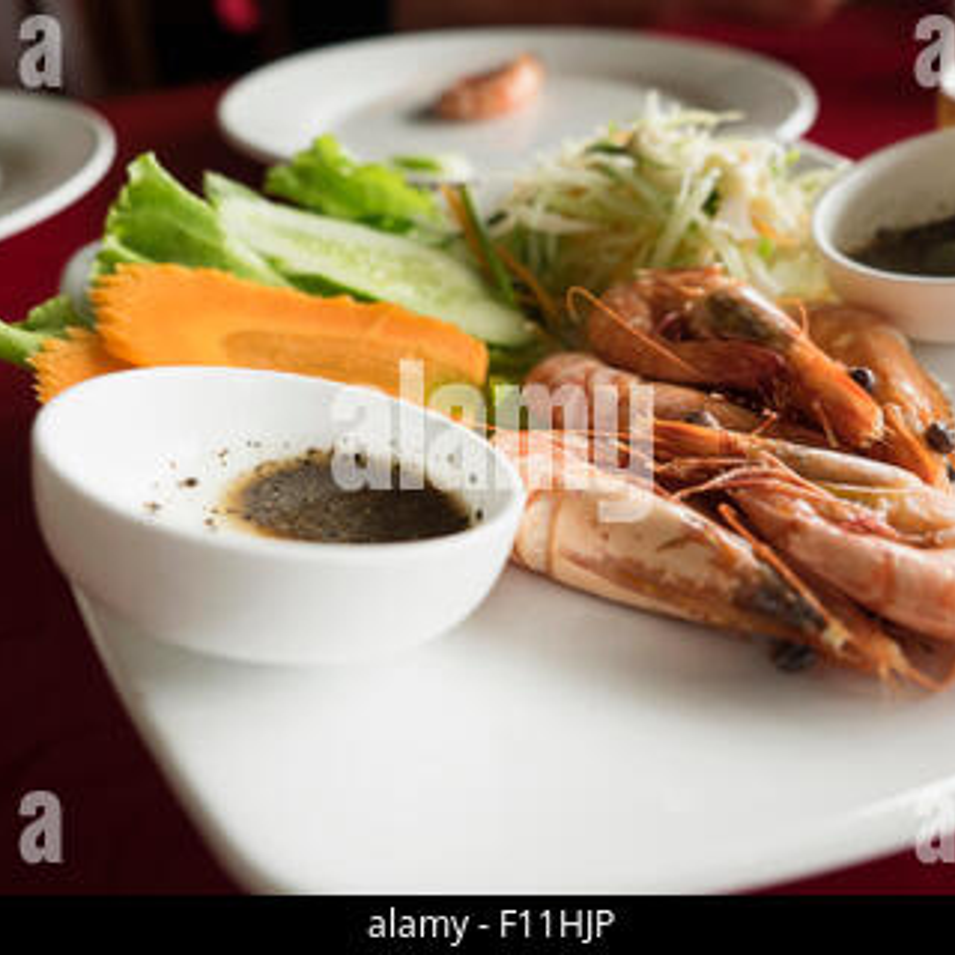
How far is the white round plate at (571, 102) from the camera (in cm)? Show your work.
Edges: (216, 106), (816, 102)
True span ≈ 23.1 cm
Apparent span = √((816 - 216)² + (106 - 102)²) = 600 px
Focal length ≈ 1520 px
Depth = focal length × true span / apparent span = 1520 × 23.1 / 600 = 58.5 cm
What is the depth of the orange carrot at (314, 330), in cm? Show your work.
Edges: (91, 307), (485, 347)
True span ≈ 9.5 cm
Apparent span = √((485 - 91)² + (347 - 307)²) = 396 px
Depth = focal length × true span / apparent span = 1520 × 9.5 / 396 = 36.5 cm
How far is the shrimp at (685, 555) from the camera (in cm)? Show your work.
Edges: (500, 429), (931, 681)
True span ≈ 10.0 cm
Apparent span = √((931 - 500)² + (681 - 429)²) = 499 px
Depth = focal length × true span / apparent span = 1520 × 10.0 / 499 = 30.5 cm
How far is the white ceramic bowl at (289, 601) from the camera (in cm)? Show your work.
Edges: (32, 490), (515, 540)
True span ≈ 9.0 cm
Apparent span = √((515 - 32)² + (540 - 490)²) = 486 px
Depth = focal length × true span / apparent span = 1520 × 9.0 / 486 = 28.1 cm
